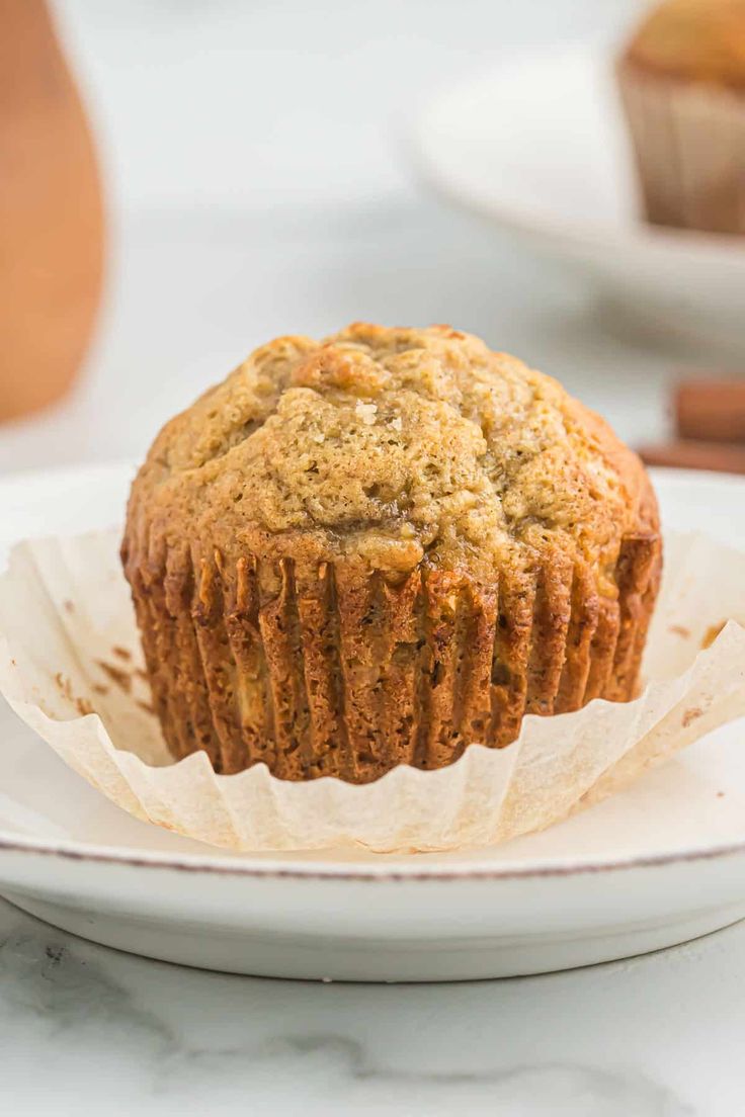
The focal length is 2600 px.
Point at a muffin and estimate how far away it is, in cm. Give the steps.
Position in the image: (386, 556)
Edge pixels: (136, 592), (654, 516)
Span in pixels = sqrt((654 - 136)^2 + (592 - 516)^2) = 524 px
Actual span: about 6.9 cm
Distance = focal length * actual span / span in pixels = 2600 * 6.9 / 524 = 34.2 cm
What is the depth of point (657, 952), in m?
0.32
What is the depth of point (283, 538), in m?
0.34
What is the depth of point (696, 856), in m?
0.29
